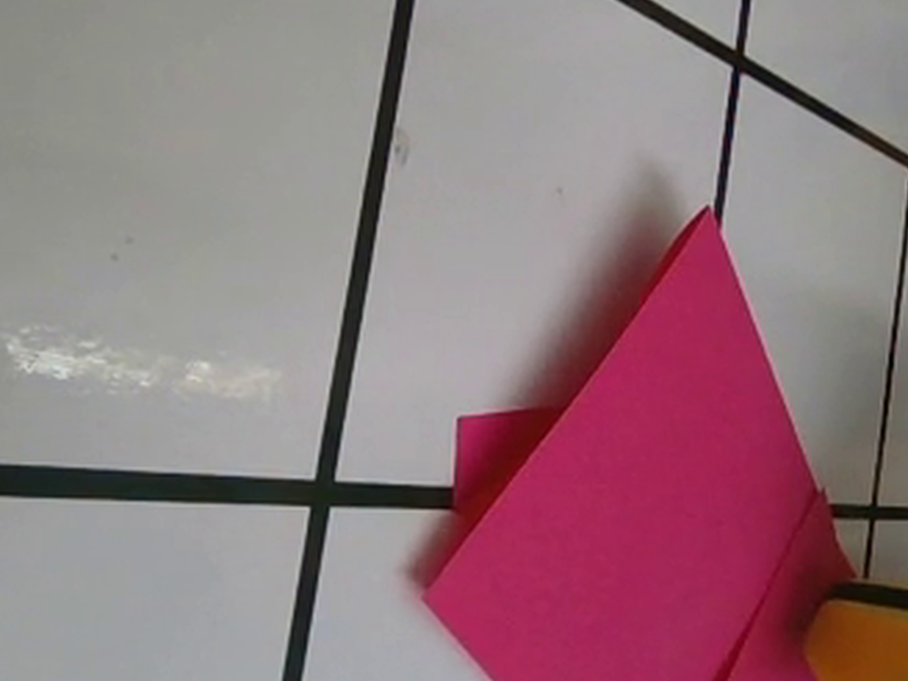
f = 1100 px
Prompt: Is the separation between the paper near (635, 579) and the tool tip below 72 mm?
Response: No

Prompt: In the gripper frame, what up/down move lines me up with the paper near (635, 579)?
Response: Down by 87 mm

